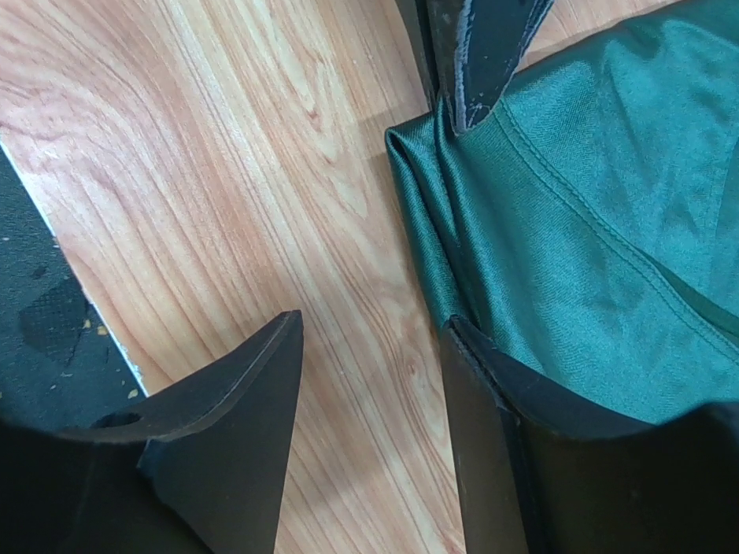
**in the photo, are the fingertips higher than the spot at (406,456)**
Yes.

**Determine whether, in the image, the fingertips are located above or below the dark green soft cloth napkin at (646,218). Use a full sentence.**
In the image, the fingertips are below the dark green soft cloth napkin at (646,218).

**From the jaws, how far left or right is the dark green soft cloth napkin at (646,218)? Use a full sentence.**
The left/right gap between the gripper fingers and the dark green soft cloth napkin measures 113 mm to the right.

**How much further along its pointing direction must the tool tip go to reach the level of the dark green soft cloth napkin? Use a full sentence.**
The approach depth from the fingertips to the dark green soft cloth napkin is about 67 mm.

